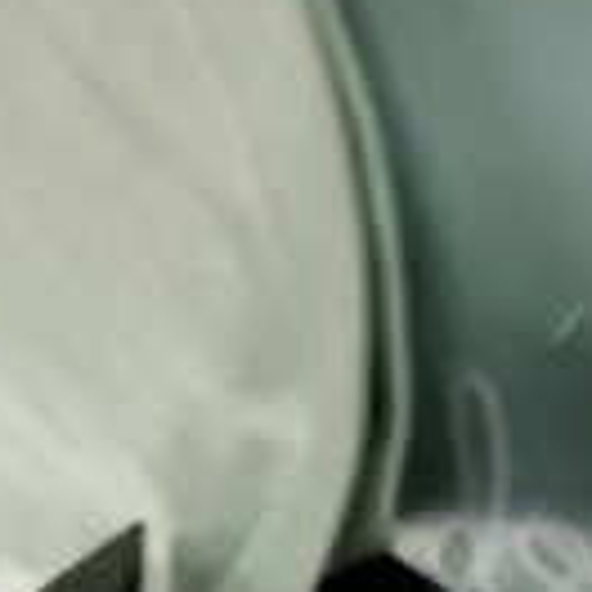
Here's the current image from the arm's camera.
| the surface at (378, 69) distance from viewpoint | 12.3 centimetres |
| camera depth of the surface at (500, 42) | 11.7 centimetres |
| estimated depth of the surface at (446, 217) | 13.1 centimetres |
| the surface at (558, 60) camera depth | 11.5 centimetres |
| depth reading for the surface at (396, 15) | 11.8 centimetres |
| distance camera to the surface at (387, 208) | 13.4 centimetres |
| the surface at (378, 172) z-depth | 13.1 centimetres |
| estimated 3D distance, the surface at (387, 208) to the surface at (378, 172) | 0.5 centimetres |
